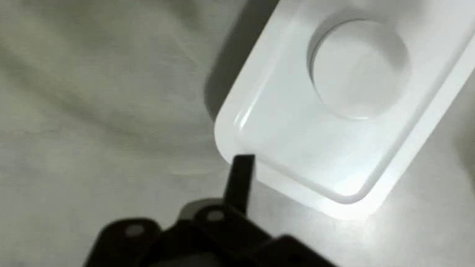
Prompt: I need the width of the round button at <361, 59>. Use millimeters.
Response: About 60 mm.

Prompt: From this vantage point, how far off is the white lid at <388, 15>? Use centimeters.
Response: Around 26.8 cm.

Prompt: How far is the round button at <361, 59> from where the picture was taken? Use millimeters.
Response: Somewhere near 274 mm.

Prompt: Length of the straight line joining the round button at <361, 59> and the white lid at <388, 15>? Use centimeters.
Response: Best guess: 3.0 cm.

